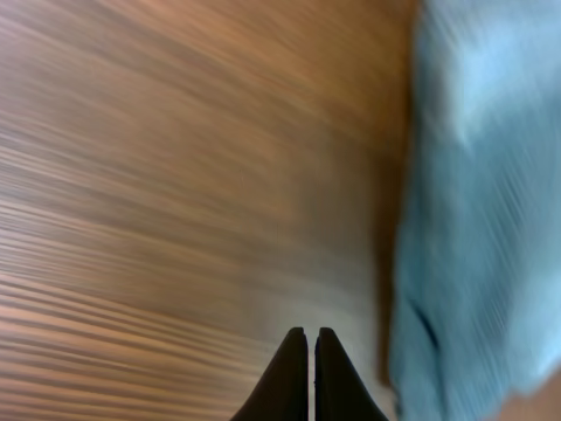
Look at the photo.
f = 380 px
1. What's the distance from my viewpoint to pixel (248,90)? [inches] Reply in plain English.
The camera is separated from pixel (248,90) by 6.5 in.
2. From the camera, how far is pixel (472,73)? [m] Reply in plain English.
Along the camera's viewing axis, pixel (472,73) is 0.180 m out.
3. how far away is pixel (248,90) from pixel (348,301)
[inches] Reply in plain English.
Pixel (348,301) and pixel (248,90) sit about 5.1 in from each other.
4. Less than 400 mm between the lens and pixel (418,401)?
Yes
